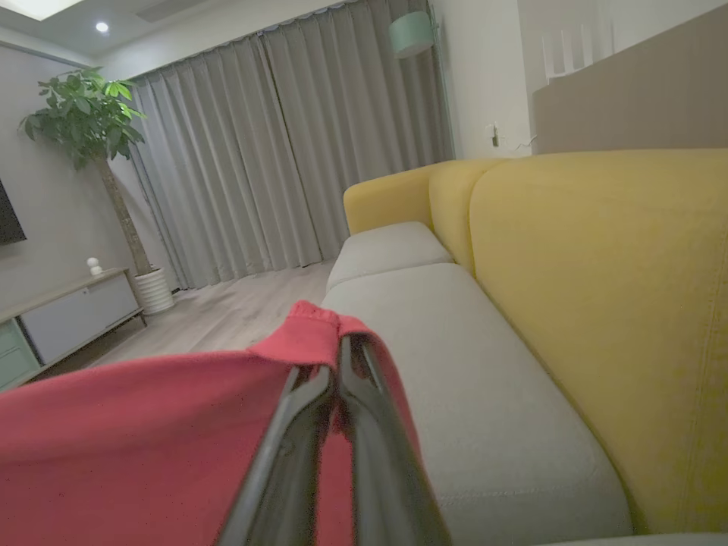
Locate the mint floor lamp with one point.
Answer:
(412,35)
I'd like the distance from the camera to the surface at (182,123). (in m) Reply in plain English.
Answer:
From the viewpoint of this photo, the surface at (182,123) is 3.42 meters away.
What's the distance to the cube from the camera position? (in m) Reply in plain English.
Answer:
This photo doesn't show any cube.
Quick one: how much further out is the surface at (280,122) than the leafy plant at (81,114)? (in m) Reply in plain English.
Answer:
The surface at (280,122) is farther from the camera than the leafy plant at (81,114) by 0.81 meters.
